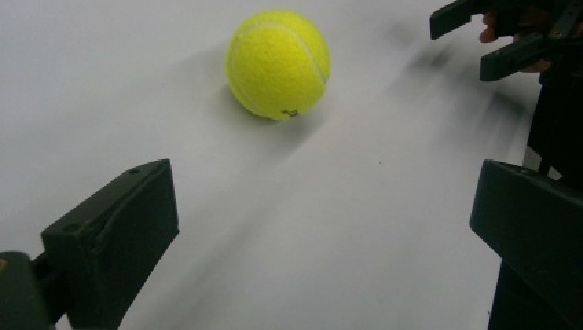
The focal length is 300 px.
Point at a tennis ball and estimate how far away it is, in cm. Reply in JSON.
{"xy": [278, 55], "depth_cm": 15.9}
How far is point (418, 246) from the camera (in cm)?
20.0
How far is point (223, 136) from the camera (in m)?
0.19
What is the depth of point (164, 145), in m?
0.18
